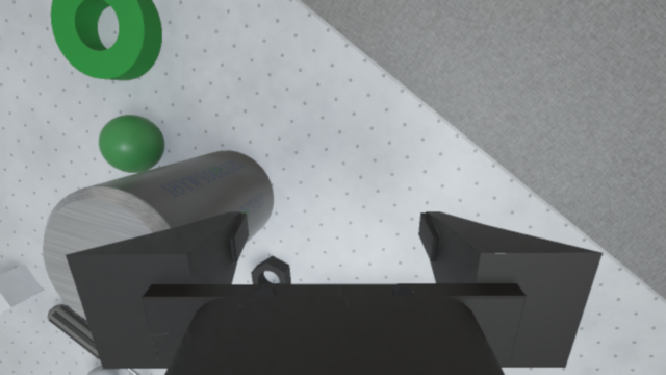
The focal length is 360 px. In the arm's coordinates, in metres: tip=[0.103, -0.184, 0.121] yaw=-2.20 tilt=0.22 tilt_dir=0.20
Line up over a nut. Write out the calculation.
Nut: pixel (274, 267)
Spot straight below the gripper: (357, 175)
Error right in the image ≈ -0.058 m
Error up in the image ≈ -0.067 m
Image right, in the arm's axes = (cos(yaw), sin(yaw)) = (cos(-2.20), sin(-2.20)) = (-0.589, -0.808)
Image up, in the arm's axes = (-sin(yaw), cos(yaw)) = (0.808, -0.589)
Move = error right · image right + error up · image up = -0.058 · (-0.589, -0.808) + (-0.067) · (0.808, -0.589) = (-0.020, 0.086) m
New position = tip + move = (0.103, -0.184) + (-0.020, 0.086) = (0.083, -0.098) m
Distance to move = √((-0.020)² + 0.086²) = 0.088 m
Lined up to begin with (within 0.02 m)? 0.088 ≥ 0.02, so no
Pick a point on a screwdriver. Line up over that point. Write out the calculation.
Screwdriver: pixel (75, 328)
Spot straight below the gripper: (357, 175)
Error right in the image ≈ -0.235 m
Error up in the image ≈ -0.136 m
Image right, in the arm's axes = (cos(yaw), sin(yaw)) = (cos(-2.20), sin(-2.20)) = (-0.589, -0.808)
Image up, in the arm's axes = (-sin(yaw), cos(yaw)) = (0.808, -0.589)
Move = error right · image right + error up · image up = -0.235 · (-0.589, -0.808) + (-0.136) · (0.808, -0.589) = (0.029, 0.270) m
New position = tip + move = (0.103, -0.184) + (0.029, 0.270) = (0.132, 0.086) m
Distance to move = √(0.029² + 0.270²) = 0.272 m
Lined up to begin with (within 0.02 m)? 0.272 ≥ 0.02, so no
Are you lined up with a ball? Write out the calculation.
Ball: pixel (131, 143)
Spot straight below the gripper: (357, 175)
Error right in the image ≈ -0.141 m
Error up in the image ≈ 0.024 m
Image right, in the arm's axes = (cos(yaw), sin(yaw)) = (cos(-2.20), sin(-2.20)) = (-0.589, -0.808)
Image up, in the arm's axes = (-sin(yaw), cos(yaw)) = (0.808, -0.589)
Move = error right · image right + error up · image up = -0.141 · (-0.589, -0.808) + 0.024 · (0.808, -0.589) = (0.102, 0.100) m
New position = tip + move = (0.103, -0.184) + (0.102, 0.100) = (0.205, -0.084) m
Distance to move = √(0.102² + 0.100²) = 0.143 m
Lined up (within 0.02 m)? 0.143 ≥ 0.02, so no
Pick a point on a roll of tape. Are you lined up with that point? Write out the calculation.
Roll of tape: pixel (88, 45)
Spot straight below the gripper: (357, 175)
Error right in the image ≈ -0.180 m
Error up in the image ≈ 0.086 m
Image right, in the arm's axes = (cos(yaw), sin(yaw)) = (cos(-2.20), sin(-2.20)) = (-0.589, -0.808)
Image up, in the arm's axes = (-sin(yaw), cos(yaw)) = (0.808, -0.589)
Move = error right · image right + error up · image up = -0.180 · (-0.589, -0.808) + 0.086 · (0.808, -0.589) = (0.176, 0.095) m
New position = tip + move = (0.103, -0.184) + (0.176, 0.095) = (0.279, -0.089) m
Distance to move = √(0.176² + 0.095²) = 0.200 m
Lined up (within 0.02 m)? 0.200 ≥ 0.02, so no
